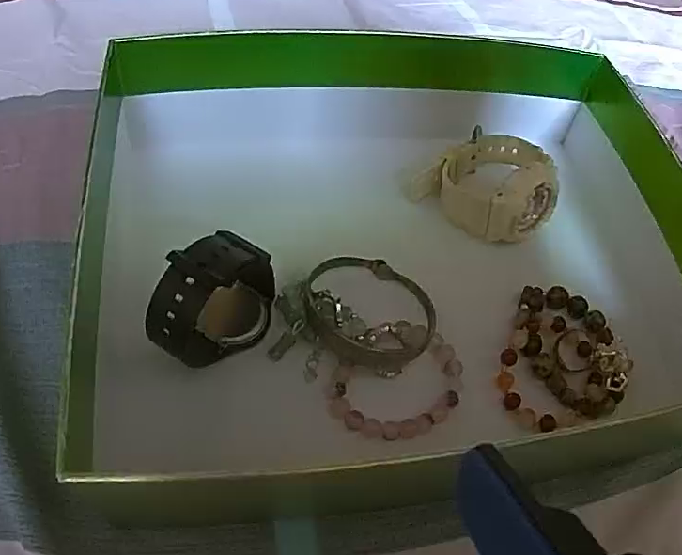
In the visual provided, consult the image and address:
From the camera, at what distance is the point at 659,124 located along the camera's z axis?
1.289 ft

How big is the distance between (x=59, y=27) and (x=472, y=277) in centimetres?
33.4

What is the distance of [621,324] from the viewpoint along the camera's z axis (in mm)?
280

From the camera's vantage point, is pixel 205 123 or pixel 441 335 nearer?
pixel 441 335

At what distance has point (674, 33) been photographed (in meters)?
0.516

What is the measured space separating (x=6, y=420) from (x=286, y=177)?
18.2 centimetres

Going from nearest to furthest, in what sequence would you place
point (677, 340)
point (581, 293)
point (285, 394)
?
point (285, 394) < point (677, 340) < point (581, 293)

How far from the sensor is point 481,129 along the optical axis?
32.3 centimetres

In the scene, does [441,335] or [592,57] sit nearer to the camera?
[441,335]

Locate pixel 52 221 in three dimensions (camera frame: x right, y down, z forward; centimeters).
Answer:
(-14.3, -2.9, 26.2)

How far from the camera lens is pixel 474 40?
27.9 cm

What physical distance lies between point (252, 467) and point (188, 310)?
6.9 centimetres

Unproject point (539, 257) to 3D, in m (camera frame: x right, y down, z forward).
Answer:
(0.107, -0.011, 0.296)

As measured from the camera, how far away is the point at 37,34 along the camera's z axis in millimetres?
353

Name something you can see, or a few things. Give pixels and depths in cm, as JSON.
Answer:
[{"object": "green box", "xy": [91, 251], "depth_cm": 18.8}, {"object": "jewelry", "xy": [385, 337], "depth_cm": 25.2}]

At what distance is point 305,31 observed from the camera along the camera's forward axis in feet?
0.849

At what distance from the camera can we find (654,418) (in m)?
0.177

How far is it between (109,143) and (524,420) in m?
0.217
